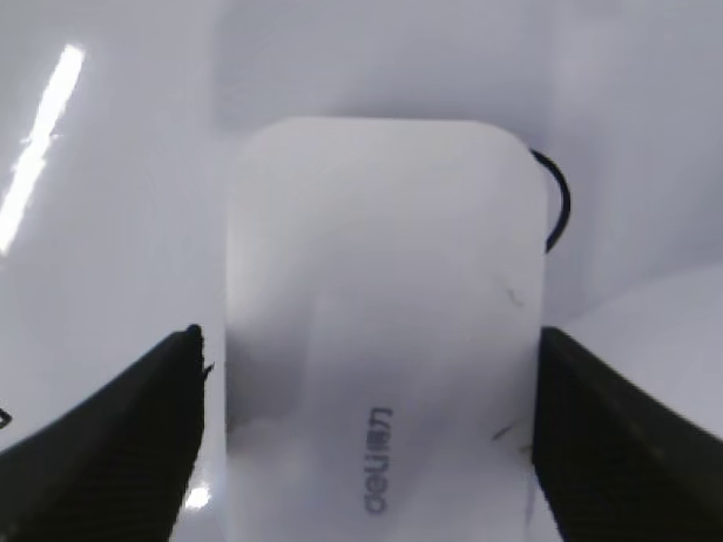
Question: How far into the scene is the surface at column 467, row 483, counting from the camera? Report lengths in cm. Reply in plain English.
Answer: Relative to the camera, the surface at column 467, row 483 sits at a depth of 11.4 centimeters.

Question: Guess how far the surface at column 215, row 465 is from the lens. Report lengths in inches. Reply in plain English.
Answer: The estimated depth of the surface at column 215, row 465 from the camera is 6.5 inches.

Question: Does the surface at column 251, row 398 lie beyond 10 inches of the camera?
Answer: No

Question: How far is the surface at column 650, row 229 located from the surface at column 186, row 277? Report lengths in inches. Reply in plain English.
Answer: The surface at column 650, row 229 and the surface at column 186, row 277 are 4.6 inches apart.

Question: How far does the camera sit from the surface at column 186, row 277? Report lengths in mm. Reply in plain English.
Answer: In camera coordinates, the surface at column 186, row 277 has a depth of 152 millimeters.

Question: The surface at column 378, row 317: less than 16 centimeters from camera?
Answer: Yes

